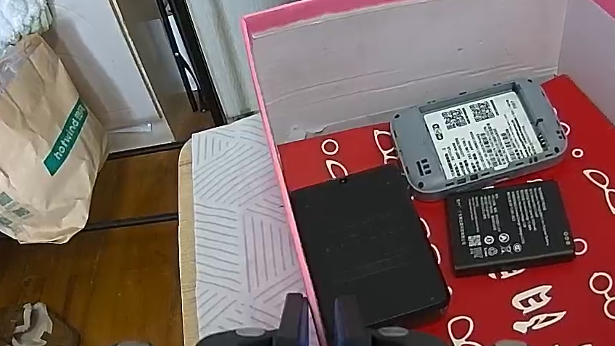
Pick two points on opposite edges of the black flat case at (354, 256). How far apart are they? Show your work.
Real size ~ 6.1 cm
Endpoints: (308, 269), (428, 236)
Apparent size = sqrt((428 - 308)**2 + (269 - 236)**2) = 124 px
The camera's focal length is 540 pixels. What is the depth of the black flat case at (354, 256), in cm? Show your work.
Distance = focal length * real size / apparent size = 540 * 6.1 / 124 = 26.6 cm
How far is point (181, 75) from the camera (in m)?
1.325
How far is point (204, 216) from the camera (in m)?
0.326
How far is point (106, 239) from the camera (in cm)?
120.4
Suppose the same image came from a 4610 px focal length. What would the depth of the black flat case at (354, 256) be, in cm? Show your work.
Distance = focal length * real size / apparent size = 4610 * 6.1 / 124 = 226.8 cm
